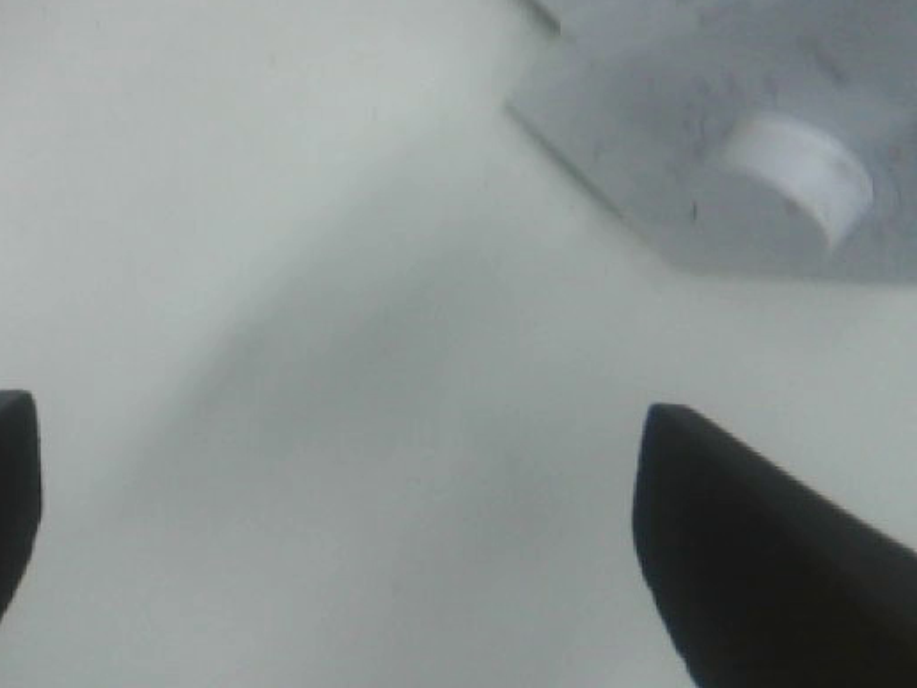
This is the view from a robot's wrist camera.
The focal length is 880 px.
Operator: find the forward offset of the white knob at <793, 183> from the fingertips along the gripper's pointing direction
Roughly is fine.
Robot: 9 cm
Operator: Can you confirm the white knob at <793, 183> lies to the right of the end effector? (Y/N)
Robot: Y
